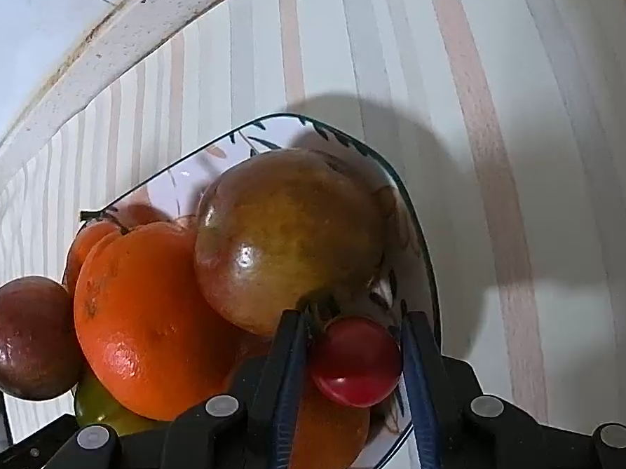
- Taking depth into account, what's the distance between the large apple at pixel (289, 249) and the orange at pixel (146, 320)? [cm] Tell me briefly.
- approx 6.2 cm
- Hey, how wide's the large apple? [cm] Tell me briefly.
- Approximately 6.5 cm.
